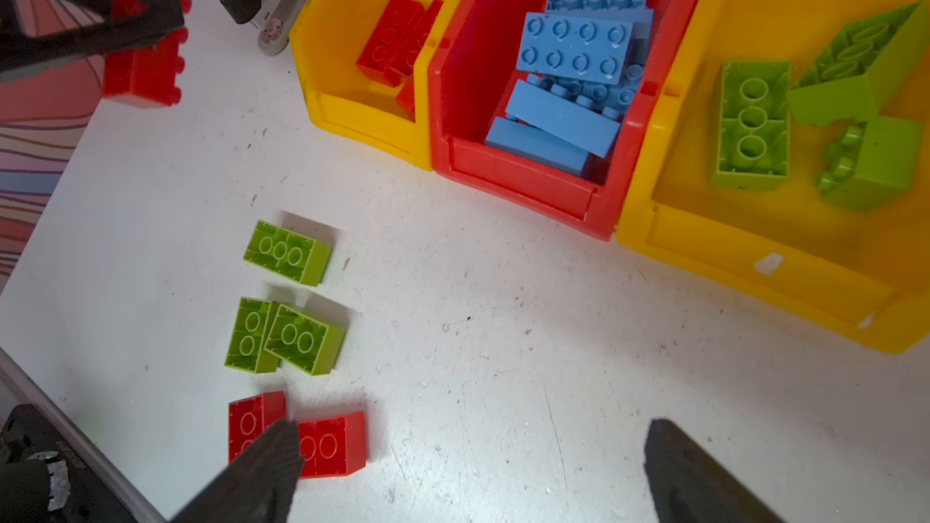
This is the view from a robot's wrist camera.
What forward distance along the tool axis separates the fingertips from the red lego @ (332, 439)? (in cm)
9.9cm
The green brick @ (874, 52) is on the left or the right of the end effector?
right
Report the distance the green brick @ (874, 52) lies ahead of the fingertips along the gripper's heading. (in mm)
131mm
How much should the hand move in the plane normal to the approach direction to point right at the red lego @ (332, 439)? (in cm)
8.3cm left, 13.8cm down
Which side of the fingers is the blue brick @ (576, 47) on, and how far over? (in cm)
6.6cm right
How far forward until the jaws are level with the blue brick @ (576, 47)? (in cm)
18.4cm
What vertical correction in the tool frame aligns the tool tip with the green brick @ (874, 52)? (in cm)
7.0cm up
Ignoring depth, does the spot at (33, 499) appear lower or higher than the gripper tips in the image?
lower
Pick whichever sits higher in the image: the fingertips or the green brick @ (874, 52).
the green brick @ (874, 52)
